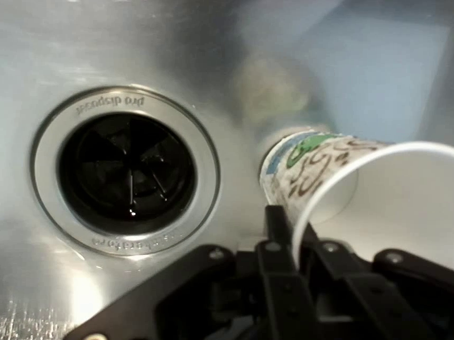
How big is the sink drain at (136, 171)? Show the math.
Physical span ≈ 11.9 cm
Edges: (30, 171), (222, 171)
Apparent span = 222 - 30 = 192 px
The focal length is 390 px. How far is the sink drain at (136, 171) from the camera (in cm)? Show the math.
Depth = focal length × physical span / apparent span = 390 × 11.9 / 192 = 24.2 cm
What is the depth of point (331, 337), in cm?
8.9
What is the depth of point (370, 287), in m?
0.10
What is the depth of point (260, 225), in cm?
27.1
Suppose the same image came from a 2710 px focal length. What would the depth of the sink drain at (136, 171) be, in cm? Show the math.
Depth = focal length × physical span / apparent span = 2710 × 11.9 / 192 = 168.0 cm
